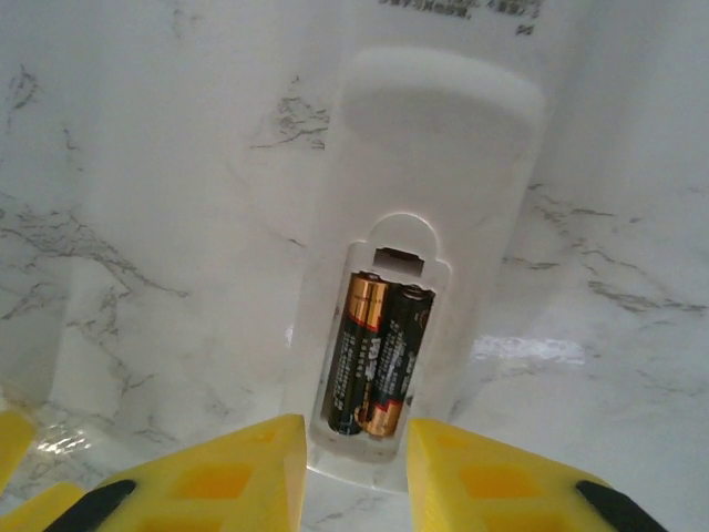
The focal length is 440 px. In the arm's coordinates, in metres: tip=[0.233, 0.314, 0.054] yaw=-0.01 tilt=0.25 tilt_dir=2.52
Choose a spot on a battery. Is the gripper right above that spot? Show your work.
Battery: pixel (358, 343)
Spot straight below the gripper: (375, 381)
Gap right in the image ≈ -0.005 m
Gap up in the image ≈ 0.011 m
Image right, in the arm's axes = (cos(yaw), sin(yaw)) = (cos(-0.01), sin(-0.01)) = (1.000, -0.010)
Image up, in the arm's axes = (-sin(yaw), cos(yaw)) = (0.010, 1.000)
Move = gap right · image right + gap up · image up = -0.005 · (1.000, -0.010) + 0.011 · (0.010, 1.000) = (-0.005, 0.011) m
New position = tip + move = (0.233, 0.314) + (-0.005, 0.011) = (0.228, 0.325) m
Distance to move = √((-0.005)² + 0.011²) = 0.012 m
Lined up (within 0.02 m)? 0.012 < 0.02, so yes
